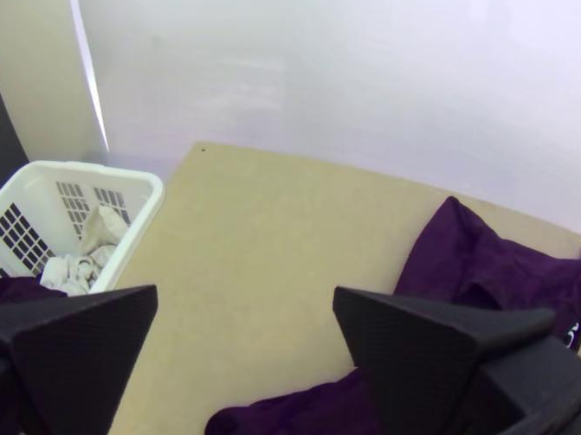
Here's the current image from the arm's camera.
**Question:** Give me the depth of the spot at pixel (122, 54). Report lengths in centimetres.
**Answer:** About 54.3 centimetres.

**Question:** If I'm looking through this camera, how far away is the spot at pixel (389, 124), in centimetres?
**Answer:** About 57.9 centimetres.

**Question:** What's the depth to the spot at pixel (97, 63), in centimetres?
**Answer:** About 56.6 centimetres.

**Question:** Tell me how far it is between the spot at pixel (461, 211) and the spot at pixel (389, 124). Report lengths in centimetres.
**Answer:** About 24.7 centimetres.

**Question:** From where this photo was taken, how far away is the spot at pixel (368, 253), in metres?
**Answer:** About 0.404 metres.

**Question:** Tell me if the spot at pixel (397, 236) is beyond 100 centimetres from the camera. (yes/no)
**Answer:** No.

